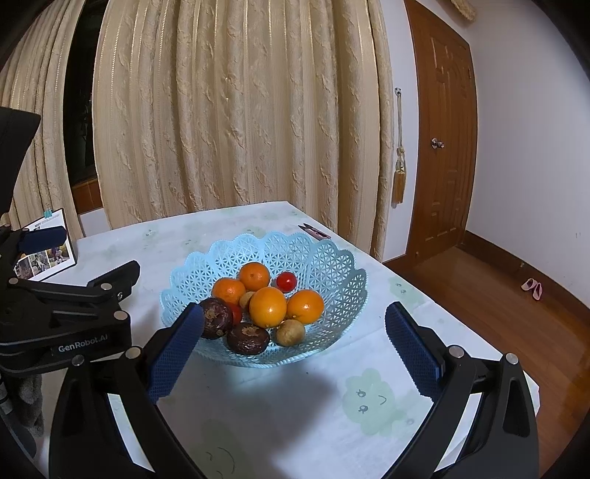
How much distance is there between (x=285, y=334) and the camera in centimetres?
19.4

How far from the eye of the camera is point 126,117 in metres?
0.53

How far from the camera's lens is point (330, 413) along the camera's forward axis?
0.14m

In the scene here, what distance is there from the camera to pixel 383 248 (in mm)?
1072

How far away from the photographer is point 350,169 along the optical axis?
90.0cm

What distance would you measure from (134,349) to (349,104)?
3.275 feet

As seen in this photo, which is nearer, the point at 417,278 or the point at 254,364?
the point at 254,364

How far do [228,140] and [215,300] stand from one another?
2.082ft

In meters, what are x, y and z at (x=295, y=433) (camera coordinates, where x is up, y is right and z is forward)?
(-0.144, 0.003, 0.123)

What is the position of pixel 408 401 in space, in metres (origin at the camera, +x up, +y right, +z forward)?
(-0.134, 0.097, 0.134)

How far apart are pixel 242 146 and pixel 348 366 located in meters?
0.69

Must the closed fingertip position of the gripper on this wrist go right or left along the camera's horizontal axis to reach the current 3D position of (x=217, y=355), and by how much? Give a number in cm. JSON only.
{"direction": "left", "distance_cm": 5.7}

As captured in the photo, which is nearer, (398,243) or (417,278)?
(398,243)

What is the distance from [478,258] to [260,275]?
93.94 inches

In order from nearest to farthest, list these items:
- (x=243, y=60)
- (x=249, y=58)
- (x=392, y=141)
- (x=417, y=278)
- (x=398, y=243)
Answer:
(x=243, y=60) < (x=249, y=58) < (x=392, y=141) < (x=398, y=243) < (x=417, y=278)

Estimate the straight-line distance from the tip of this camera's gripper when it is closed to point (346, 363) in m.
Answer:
0.10

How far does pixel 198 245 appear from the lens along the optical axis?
420 mm

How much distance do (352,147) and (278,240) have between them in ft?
2.35

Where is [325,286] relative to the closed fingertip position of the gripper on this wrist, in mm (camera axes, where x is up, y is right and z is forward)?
(-18, 39, 140)

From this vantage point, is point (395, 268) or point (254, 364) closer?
point (254, 364)

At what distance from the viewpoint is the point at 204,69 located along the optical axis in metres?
0.60

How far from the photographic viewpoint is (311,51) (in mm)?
658

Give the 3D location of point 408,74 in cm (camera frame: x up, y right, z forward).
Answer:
(100.7, 70.4, 95.2)

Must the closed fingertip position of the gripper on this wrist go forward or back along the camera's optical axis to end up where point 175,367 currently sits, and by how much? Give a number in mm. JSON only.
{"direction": "back", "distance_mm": 59}

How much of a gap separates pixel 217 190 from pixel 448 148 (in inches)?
65.18

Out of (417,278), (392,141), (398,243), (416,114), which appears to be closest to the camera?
(392,141)

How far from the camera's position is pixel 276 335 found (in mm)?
200
